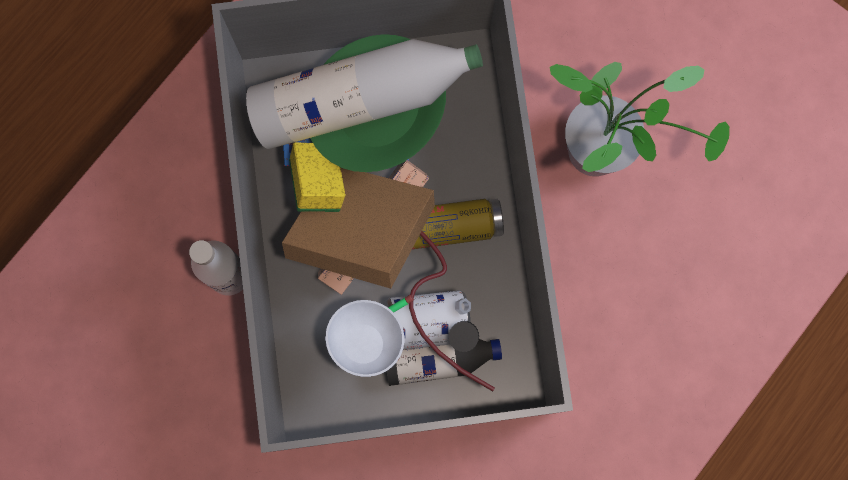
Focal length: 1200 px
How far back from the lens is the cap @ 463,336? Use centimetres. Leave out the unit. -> 163
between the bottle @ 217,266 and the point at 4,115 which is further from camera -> point at 4,115
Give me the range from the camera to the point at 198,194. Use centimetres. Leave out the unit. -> 180
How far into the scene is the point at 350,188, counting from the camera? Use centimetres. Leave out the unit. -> 166
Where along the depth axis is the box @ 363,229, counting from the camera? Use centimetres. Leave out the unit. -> 161
